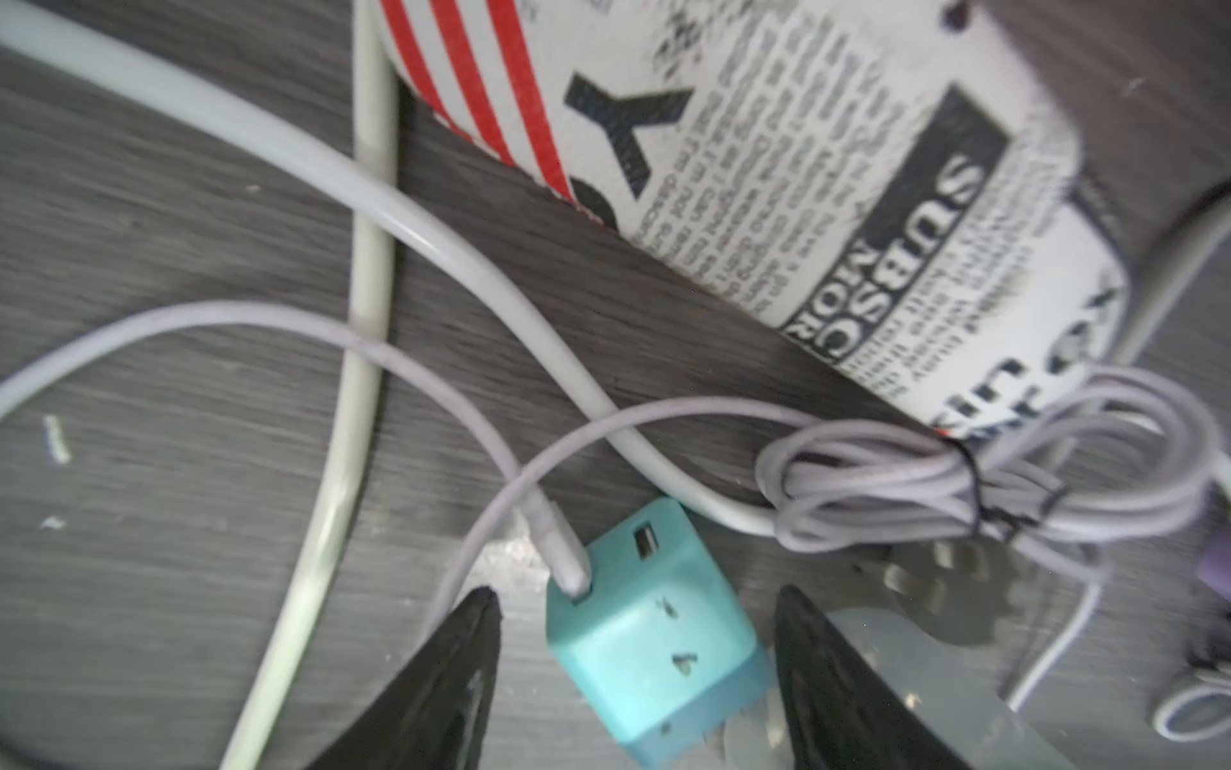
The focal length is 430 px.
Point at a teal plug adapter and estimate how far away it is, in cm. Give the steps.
Position in the image: (656, 645)
Edges: (578, 687), (729, 584)
Size in the image = √((729 − 578)² + (687 − 584)²) = 183 px
True size ≈ 3.7 cm
Depth = focal length × true size / size in the image = 430 × 3.7 / 183 = 8.7 cm
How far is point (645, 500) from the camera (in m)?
0.114
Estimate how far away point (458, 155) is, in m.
0.087
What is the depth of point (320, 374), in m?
0.091
